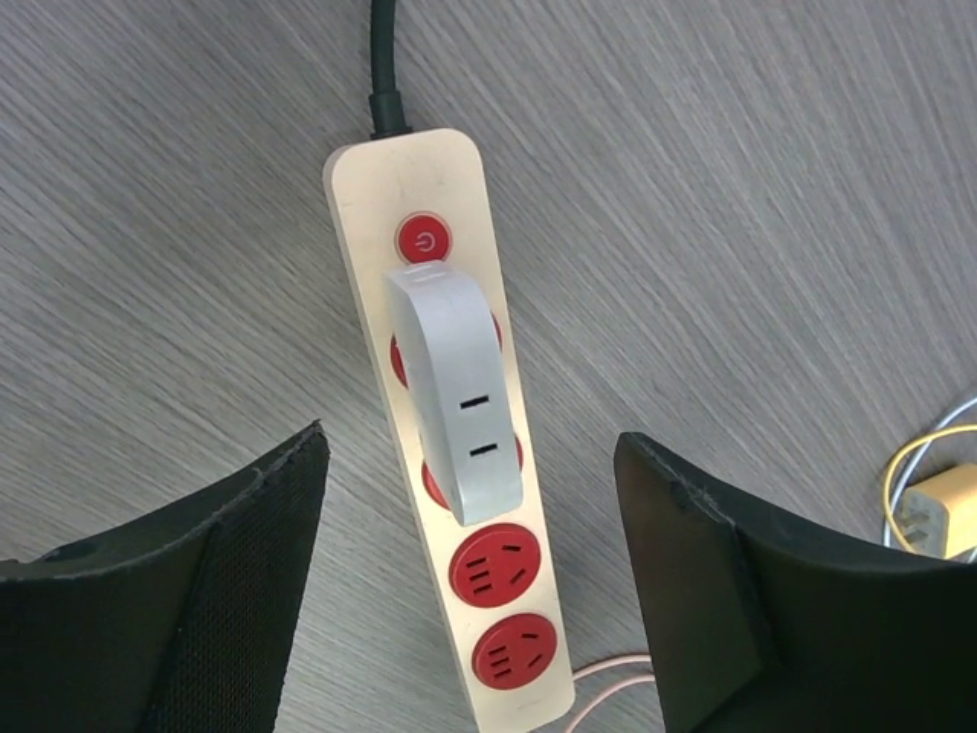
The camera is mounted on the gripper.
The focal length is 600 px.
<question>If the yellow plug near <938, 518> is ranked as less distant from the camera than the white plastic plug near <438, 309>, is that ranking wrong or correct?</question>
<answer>wrong</answer>
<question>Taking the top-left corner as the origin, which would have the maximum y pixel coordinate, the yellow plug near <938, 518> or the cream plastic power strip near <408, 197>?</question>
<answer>the yellow plug</answer>
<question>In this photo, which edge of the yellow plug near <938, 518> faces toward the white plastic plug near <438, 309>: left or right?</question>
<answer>left</answer>
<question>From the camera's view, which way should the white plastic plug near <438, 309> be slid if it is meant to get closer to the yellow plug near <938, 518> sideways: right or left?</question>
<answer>right</answer>
